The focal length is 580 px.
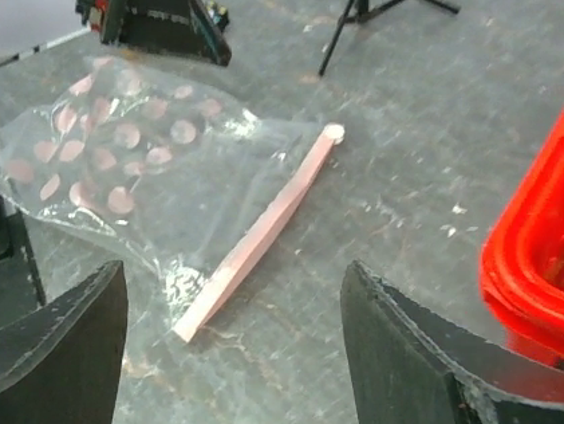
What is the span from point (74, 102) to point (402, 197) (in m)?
0.35

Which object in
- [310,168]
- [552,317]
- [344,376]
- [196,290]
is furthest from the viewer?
[310,168]

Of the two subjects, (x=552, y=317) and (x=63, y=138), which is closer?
(x=552, y=317)

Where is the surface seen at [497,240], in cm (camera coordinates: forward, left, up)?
(20.1, -7.3, -1.0)

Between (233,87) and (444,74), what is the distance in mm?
225

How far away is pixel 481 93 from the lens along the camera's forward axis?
1.953 ft

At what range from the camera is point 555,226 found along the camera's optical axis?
0.761 feet

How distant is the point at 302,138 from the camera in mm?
569

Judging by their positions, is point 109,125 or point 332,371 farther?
point 109,125

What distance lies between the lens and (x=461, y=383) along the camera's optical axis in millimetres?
74

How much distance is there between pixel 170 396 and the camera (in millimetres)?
428

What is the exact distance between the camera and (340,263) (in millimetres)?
485

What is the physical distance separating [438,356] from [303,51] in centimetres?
62.1

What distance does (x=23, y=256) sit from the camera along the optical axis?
52.5 centimetres

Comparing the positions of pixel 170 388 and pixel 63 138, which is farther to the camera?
pixel 63 138

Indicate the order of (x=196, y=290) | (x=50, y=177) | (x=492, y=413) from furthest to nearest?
(x=50, y=177) > (x=196, y=290) > (x=492, y=413)

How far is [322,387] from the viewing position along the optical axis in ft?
1.38

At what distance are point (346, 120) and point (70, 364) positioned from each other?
0.52 metres

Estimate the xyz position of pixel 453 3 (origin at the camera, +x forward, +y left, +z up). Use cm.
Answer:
(69.7, -20.2, 24.7)

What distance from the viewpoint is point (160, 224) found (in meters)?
0.50

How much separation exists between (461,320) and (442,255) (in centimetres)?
5.8

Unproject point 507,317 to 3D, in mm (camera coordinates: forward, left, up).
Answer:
(198, -74, -35)

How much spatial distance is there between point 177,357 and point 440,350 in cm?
38.5
